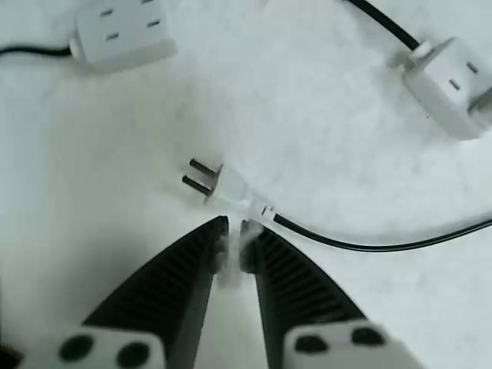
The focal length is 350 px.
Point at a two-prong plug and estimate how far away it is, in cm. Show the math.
Location: (224, 188)
Edges: (224, 207), (237, 173)
Span in the image = sqrt((237 - 224)**2 + (207 - 173)**2) = 36 px
Real span ~ 2.0 cm
Depth = focal length * real span / span in the image = 350 * 2.0 / 36 = 19.4 cm
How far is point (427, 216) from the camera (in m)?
0.193
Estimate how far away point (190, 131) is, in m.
0.192
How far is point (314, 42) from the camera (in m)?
0.191
